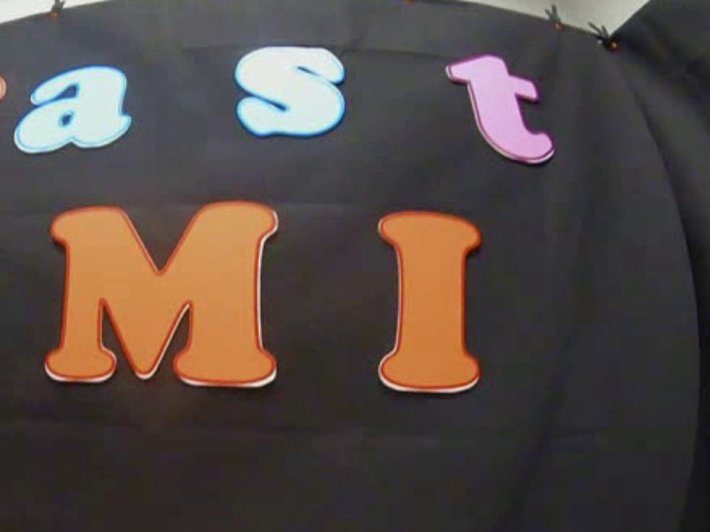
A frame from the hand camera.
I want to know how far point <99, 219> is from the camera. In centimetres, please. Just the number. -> 81.5
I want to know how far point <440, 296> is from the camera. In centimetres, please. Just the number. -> 84.3
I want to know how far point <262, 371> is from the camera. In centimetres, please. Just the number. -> 76.1
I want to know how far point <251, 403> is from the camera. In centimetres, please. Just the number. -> 74.7
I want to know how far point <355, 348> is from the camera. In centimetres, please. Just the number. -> 79.4
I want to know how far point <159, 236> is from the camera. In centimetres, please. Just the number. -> 81.7
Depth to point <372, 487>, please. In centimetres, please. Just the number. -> 73.2
